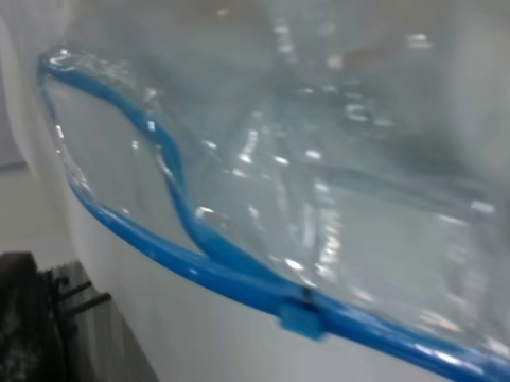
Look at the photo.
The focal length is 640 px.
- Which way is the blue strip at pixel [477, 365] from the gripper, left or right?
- right
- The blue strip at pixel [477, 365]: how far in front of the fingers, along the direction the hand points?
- 1.5 cm
